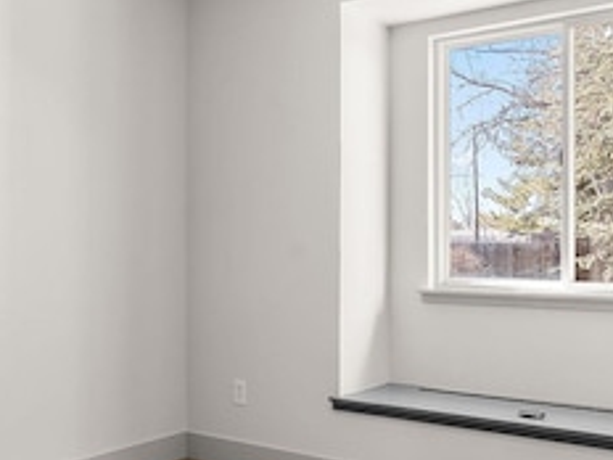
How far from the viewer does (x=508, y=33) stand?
391 cm

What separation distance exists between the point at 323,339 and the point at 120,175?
1.26 metres

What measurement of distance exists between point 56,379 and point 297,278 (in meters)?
1.20

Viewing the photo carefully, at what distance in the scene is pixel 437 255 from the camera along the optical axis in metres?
4.11

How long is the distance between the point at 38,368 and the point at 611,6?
9.56 feet

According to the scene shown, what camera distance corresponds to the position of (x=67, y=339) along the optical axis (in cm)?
365

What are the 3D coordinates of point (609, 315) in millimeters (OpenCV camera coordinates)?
(1275, 367, 3565)

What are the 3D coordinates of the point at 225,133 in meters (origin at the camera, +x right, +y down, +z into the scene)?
(-0.42, -0.49, 4.20)

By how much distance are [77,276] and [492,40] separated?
7.36ft

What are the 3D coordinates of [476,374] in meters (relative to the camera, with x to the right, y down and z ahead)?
(0.79, 0.68, 3.90)

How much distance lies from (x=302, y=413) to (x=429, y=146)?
1.44 metres

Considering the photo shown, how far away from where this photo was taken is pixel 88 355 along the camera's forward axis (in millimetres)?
3752

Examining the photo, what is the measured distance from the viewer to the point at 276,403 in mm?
3981

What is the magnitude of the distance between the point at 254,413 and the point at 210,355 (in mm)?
394

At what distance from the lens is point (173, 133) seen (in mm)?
4260

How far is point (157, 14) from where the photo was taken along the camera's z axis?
13.7 ft

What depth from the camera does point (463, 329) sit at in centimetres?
395

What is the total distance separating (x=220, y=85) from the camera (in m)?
4.22
